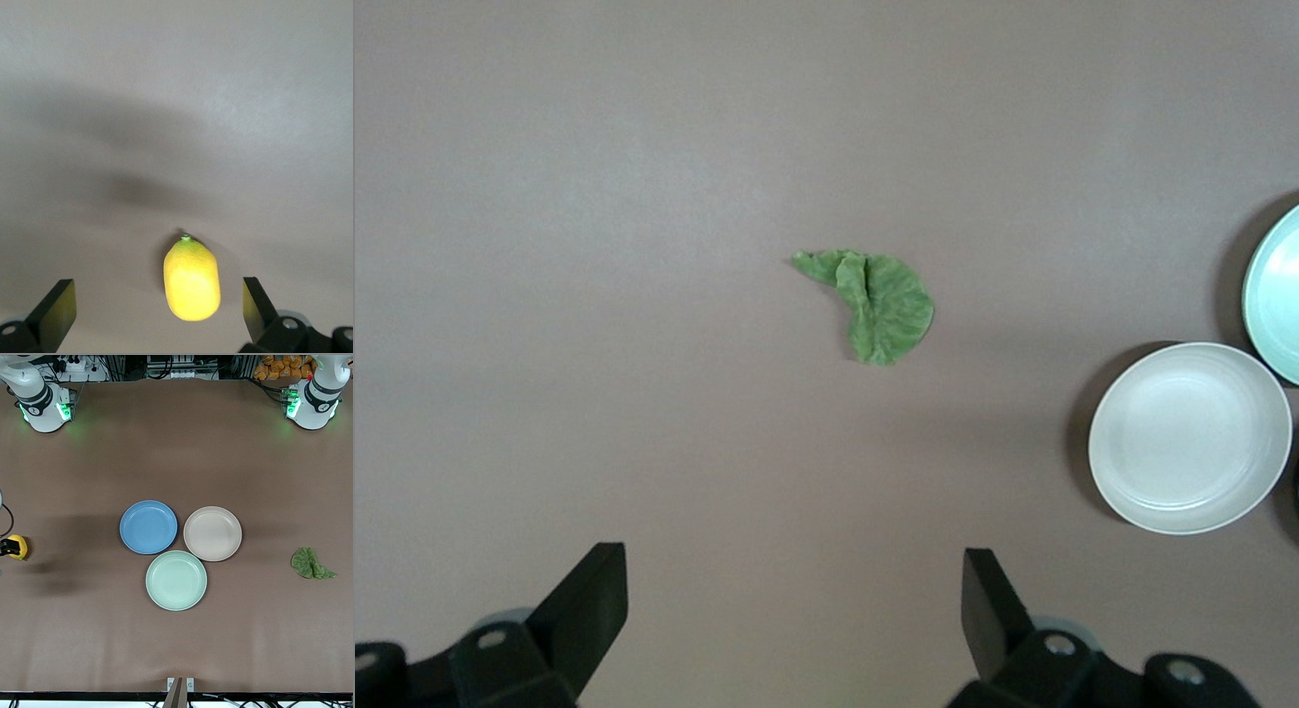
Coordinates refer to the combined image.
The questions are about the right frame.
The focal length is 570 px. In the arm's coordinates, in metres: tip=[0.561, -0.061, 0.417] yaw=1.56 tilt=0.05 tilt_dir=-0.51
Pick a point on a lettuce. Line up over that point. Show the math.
Lettuce: at (875, 304)
Where the gripper would land: (832, 367)
Gap right in the picture ≈ 0.044 m
Gap up in the picture ≈ 0.062 m
Picture right, in the arm's axes = (cos(yaw), sin(yaw)) = (cos(1.56), sin(1.56)) = (0.011, 1.000)
Picture up, in the arm's axes = (-sin(yaw), cos(yaw)) = (-1.000, 0.011)
Move = gap right × picture right + gap up × picture up = 0.044 × (0.011, 1.000) + 0.062 × (-1.000, 0.011) = (-0.062, 0.045) m
New position = tip + move = (0.561, -0.061) + (-0.062, 0.045) = (0.499, -0.016) m
Distance to move = √((-0.062)² + 0.045²) = 0.077 m
Lined up before the move (within 0.02 m)? 0.077 ≥ 0.02, so no
